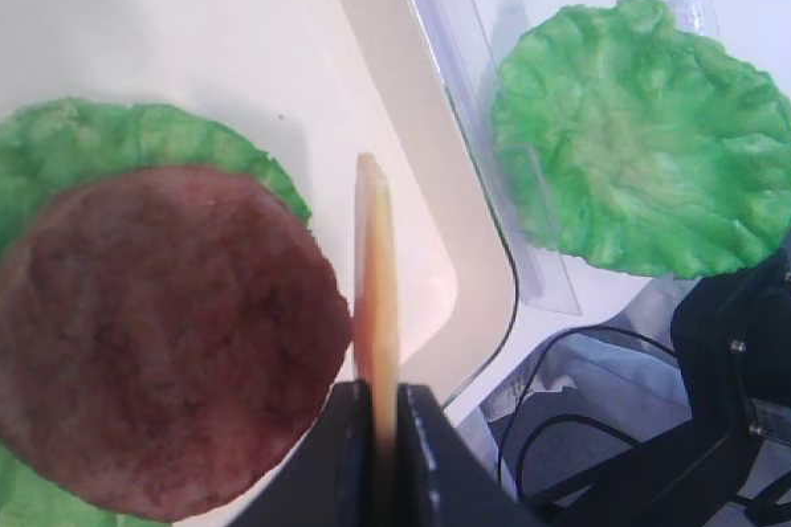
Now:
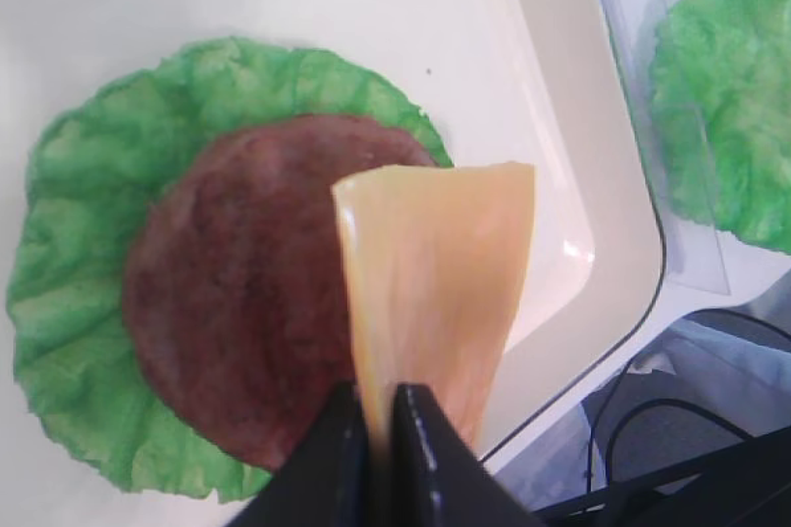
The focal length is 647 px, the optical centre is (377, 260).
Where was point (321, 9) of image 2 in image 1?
[170, 69]
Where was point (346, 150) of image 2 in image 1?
[188, 201]
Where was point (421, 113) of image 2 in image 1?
[270, 158]
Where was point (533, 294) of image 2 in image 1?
[405, 325]
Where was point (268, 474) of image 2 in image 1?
[140, 520]
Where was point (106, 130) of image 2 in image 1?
out of view
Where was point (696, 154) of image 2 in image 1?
[536, 188]
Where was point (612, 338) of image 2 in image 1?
[479, 360]
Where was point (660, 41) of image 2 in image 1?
[501, 87]
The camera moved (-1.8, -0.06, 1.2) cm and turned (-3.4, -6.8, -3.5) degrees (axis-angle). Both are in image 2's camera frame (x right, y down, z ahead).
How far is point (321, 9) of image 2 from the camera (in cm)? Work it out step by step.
Same point in image 1: (170, 69)
Lens distortion: small
Without the rotation = (170, 69) rotated by (3.4, 6.8, 3.5) degrees = (262, 23)
Shift in x = 262 - 321 = -59 px
Pixels from centre = 262 - 377 = -115 px
Depth = (focal length * move right - pixels from centre * move ahead) / shift = (647 * (-1.8) - (-115) * 1.2) / (-59) = (-1164.6 - (-138)) / (-59) = -1026.6 / (-59) = 17.4 cm
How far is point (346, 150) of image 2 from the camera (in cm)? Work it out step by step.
Same point in image 1: (188, 201)
Lens distortion: small
Without the rotation = (188, 201) rotated by (3.4, 6.8, 3.5) degrees = (273, 155)
Shift in x = 273 - 346 = -73 px
Pixels from centre = 273 - 377 = -104 px
Depth = (focal length * move right - pixels from centre * move ahead) / shift = (647 * (-1.8) - (-104) * 1.2) / (-73) = (-1164.6 - (-124.8)) / (-73) = -1039.8 / (-73) = 14.2 cm
